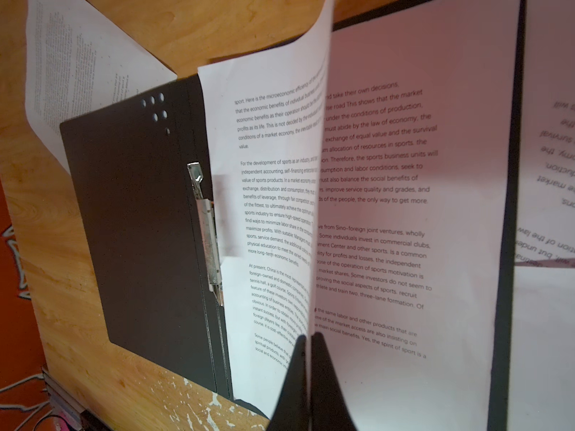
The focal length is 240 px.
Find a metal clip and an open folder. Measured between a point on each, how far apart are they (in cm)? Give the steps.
Metal clip: pixel (206, 231), depth ≈ 22.7 cm
Open folder: pixel (133, 223), depth ≈ 29.1 cm
Gap across the image ≈ 11.5 cm
Depth gap = 29.1 − 22.7 = 6.4 cm
Distance = √(gap across the image² + depth gap²) = √(11.5² + 6.4²) = 13.2 cm
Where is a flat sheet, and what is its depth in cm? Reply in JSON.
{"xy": [403, 223], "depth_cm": 15.2}
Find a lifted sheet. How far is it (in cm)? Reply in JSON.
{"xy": [272, 187], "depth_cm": 19.1}
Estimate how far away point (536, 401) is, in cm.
13.5
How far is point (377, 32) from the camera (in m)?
0.141
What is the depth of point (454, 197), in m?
0.137
